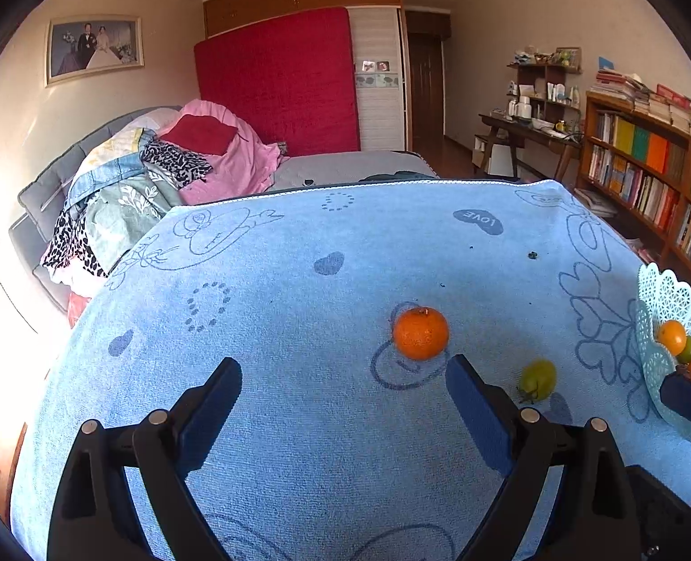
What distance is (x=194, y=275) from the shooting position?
281mm

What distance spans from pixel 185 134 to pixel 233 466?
1.765 meters

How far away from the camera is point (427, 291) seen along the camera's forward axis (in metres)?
0.242

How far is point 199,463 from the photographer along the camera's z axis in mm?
63

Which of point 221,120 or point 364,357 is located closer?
point 364,357

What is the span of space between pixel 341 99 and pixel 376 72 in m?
0.658

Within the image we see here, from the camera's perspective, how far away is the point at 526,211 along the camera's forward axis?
0.349 meters

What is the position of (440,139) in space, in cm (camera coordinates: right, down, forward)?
(172.8, -255.2, 433.5)

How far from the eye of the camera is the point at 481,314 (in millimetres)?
215

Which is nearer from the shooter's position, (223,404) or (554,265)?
(223,404)

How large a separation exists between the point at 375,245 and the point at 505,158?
2774mm

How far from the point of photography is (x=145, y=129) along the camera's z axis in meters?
1.119

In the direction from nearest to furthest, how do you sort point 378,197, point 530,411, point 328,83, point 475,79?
1. point 530,411
2. point 378,197
3. point 328,83
4. point 475,79

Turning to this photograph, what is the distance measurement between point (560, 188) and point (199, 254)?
67.1 centimetres

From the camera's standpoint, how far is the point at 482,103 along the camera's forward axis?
279.1cm

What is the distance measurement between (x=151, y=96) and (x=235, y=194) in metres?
1.764

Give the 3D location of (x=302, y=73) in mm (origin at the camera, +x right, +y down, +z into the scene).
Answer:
(-445, -2158, 2252)

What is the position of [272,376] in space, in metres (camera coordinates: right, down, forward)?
(-0.052, 0.068, 0.183)

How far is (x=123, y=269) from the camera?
30.4 centimetres

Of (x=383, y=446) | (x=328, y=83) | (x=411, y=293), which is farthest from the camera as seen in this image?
(x=328, y=83)

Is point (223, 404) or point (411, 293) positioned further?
point (411, 293)

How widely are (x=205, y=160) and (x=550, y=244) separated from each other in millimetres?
1383

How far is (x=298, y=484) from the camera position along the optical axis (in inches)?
4.91
